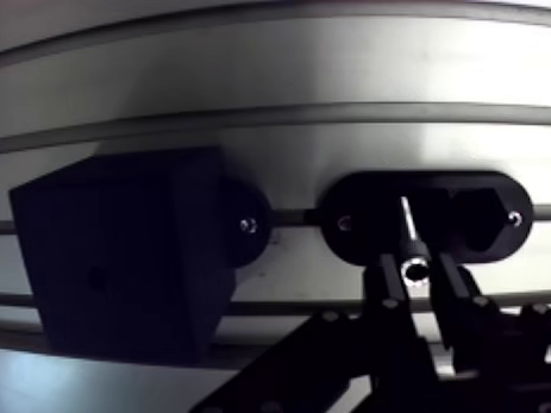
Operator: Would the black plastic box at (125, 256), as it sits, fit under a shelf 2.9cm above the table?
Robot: no
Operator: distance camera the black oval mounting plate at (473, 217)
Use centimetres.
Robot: approx. 18.9cm
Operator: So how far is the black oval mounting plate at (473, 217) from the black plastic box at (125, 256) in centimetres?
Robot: approx. 14.1cm
